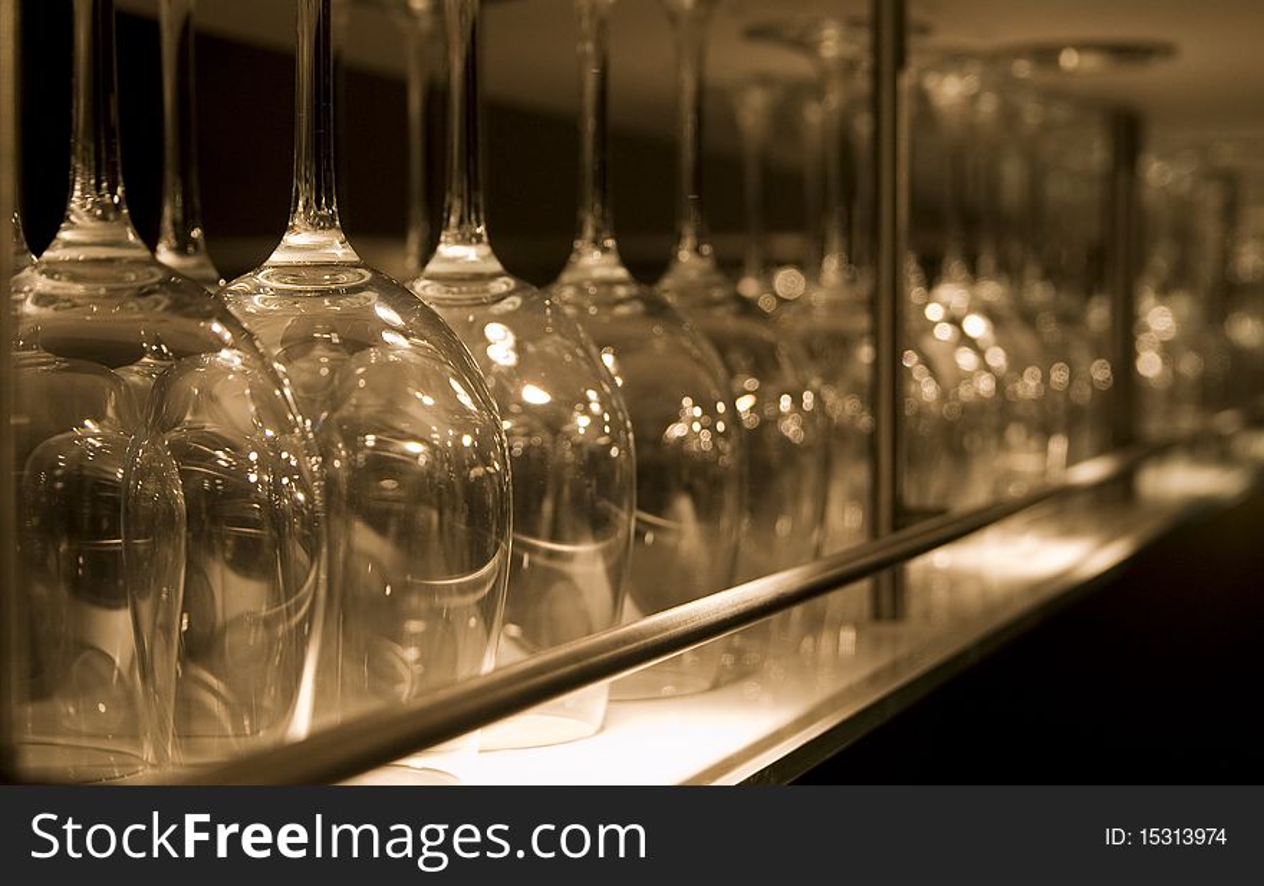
(1) Tell me how far into the scene the vertical metal post at (1123, 272) sits, measured from the camera.
Solution: 1.566m
(2) Can you tell me which is farther away, the point at (164, 609) or the wine glass at (832, 277)?
Solution: the wine glass at (832, 277)
(3) Which one is less deep in the scene, the glass stem at (833, 175) or the point at (543, 427)?
Solution: the point at (543, 427)
(4) what's the real distance the vertical metal post at (1123, 272) to the wine glass at (832, 277)
Solution: 0.465m
(5) How far from the point at (43, 394) is the glass stem at (833, 175)?
Solution: 0.534m
(6) If you measured straight from the point at (124, 309) to the point at (164, 609) with a ruler, what would you get?
Solution: 0.082m
(7) i need the depth for the point at (43, 394)
Solution: 0.736m
